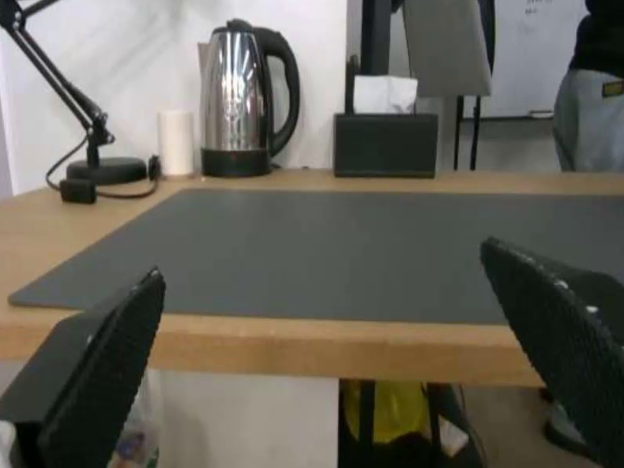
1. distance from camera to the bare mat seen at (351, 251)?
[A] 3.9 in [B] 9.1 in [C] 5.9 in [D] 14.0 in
D
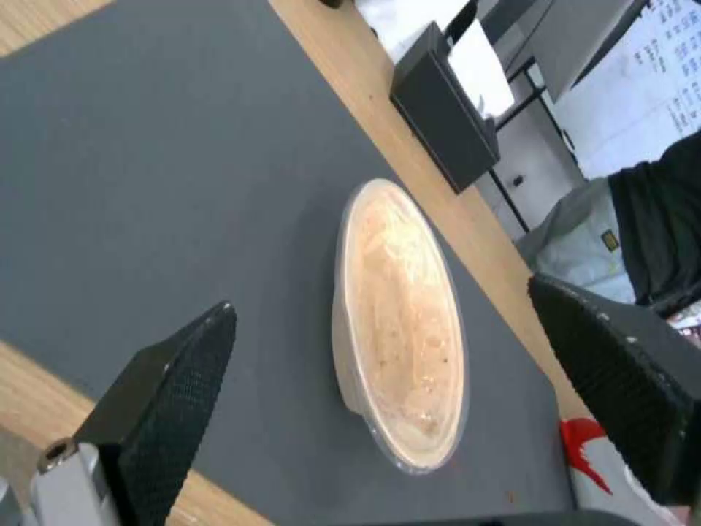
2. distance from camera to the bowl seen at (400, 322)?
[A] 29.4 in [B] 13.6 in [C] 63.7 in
B
